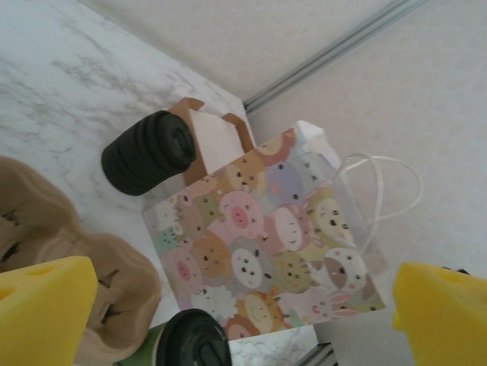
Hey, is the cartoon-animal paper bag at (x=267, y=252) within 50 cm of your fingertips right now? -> Yep
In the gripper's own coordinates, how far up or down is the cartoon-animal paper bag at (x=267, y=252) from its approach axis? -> Down: 16.8 cm
